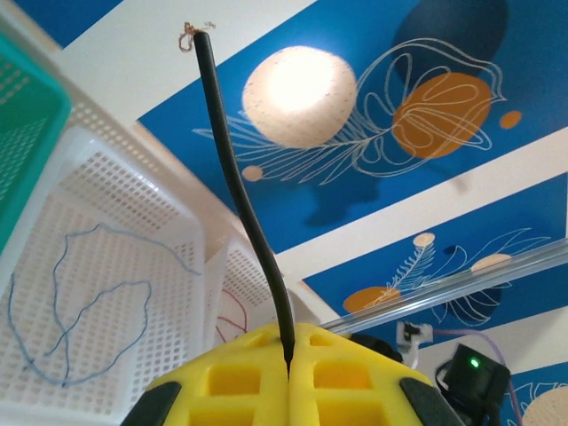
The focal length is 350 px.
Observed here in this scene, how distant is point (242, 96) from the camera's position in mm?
519

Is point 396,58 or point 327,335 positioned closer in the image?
point 327,335

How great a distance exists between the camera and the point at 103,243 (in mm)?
529

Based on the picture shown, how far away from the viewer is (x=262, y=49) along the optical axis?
0.473 m

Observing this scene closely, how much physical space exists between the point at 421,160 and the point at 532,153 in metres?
0.220

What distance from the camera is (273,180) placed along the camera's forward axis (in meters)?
0.643

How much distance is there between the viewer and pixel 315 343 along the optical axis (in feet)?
0.266

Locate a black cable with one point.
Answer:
(244, 204)

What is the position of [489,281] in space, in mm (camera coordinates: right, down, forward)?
(539, 182, 911)

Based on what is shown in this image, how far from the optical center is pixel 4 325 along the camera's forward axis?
368 millimetres

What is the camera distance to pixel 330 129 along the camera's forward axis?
1.883 feet

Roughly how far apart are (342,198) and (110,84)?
44.0 centimetres

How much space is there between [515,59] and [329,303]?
0.704m

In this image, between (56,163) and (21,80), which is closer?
(56,163)

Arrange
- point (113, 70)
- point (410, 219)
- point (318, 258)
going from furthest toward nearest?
point (318, 258), point (410, 219), point (113, 70)

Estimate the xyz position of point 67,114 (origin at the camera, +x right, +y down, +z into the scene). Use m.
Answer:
(-0.277, -0.124, 0.440)

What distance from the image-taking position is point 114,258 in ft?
1.753

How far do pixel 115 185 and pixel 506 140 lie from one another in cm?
66.9
